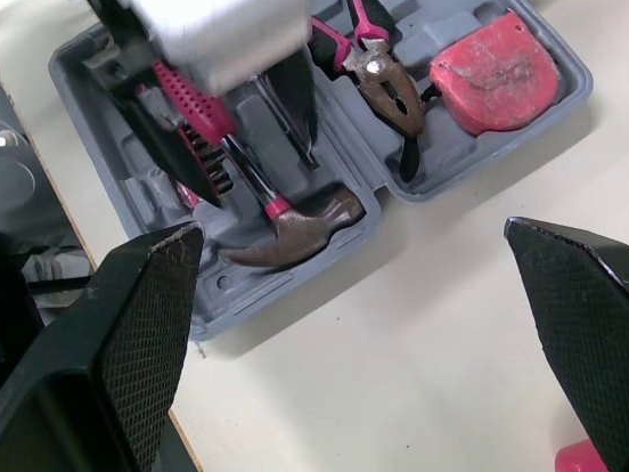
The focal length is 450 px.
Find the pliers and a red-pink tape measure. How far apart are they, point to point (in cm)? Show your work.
Pliers: at (378, 84), depth ≈ 24.3 cm
Red-pink tape measure: at (496, 72), depth ≈ 23.3 cm
Difference across the image ≈ 6.0 cm
Depth difference = 24.3 - 23.3 = 1.0 cm
Total distance = √(difference across the image² + depth difference²) = √(6.0² + 1.0²) = 6.1 cm
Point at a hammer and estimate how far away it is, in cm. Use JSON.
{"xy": [293, 236], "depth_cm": 22.7}
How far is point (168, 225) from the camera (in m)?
0.24
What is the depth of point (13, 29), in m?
0.30
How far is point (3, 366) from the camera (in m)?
0.28
